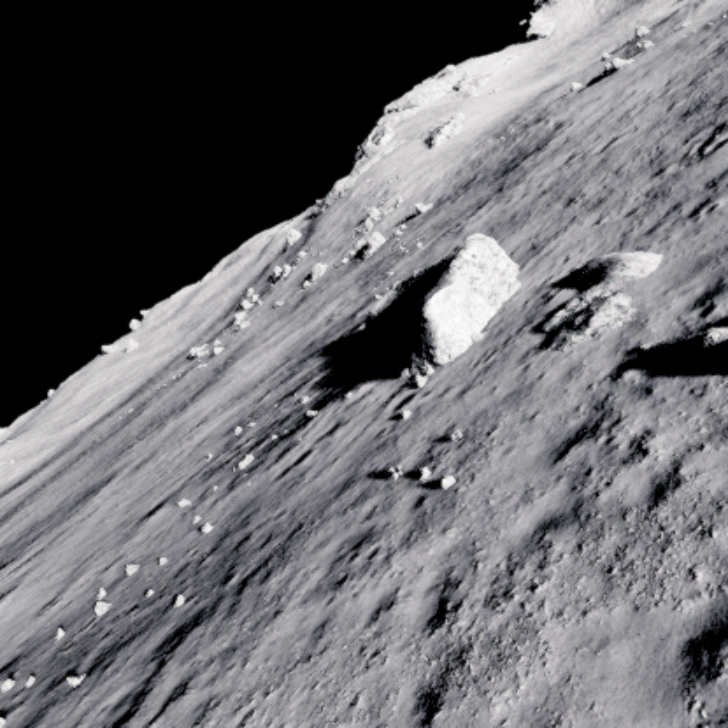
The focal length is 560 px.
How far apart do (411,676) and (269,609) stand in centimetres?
382

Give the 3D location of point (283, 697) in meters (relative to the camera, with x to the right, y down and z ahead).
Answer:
(-1.16, 4.63, 7.88)

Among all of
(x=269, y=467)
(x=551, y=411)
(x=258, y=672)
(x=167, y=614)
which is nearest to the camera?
(x=258, y=672)

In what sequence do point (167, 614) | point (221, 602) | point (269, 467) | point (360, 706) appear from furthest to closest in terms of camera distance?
point (269, 467), point (167, 614), point (221, 602), point (360, 706)

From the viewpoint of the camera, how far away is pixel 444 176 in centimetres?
6773

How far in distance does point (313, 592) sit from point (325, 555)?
911 mm

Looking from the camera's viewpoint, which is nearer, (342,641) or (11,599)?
(342,641)

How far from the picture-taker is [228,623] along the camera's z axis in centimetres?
1037

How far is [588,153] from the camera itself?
3079 centimetres

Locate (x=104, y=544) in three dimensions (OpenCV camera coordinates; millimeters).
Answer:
(-9561, 6602, 19985)

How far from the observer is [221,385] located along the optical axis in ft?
124

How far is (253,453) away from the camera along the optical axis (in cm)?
1926

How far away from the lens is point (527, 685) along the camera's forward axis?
6075 millimetres

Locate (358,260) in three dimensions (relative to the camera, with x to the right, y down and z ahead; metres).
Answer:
(-0.74, -10.12, 54.55)

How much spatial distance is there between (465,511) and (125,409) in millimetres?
64447

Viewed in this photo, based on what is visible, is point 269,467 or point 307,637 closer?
point 307,637

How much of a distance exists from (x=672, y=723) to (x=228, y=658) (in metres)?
6.79

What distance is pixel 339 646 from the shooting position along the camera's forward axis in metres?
8.15

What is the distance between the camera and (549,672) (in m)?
6.06

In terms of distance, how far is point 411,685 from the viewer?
6870mm

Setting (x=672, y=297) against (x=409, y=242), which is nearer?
(x=672, y=297)

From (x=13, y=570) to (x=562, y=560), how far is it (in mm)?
26568

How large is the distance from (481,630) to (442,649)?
53 cm
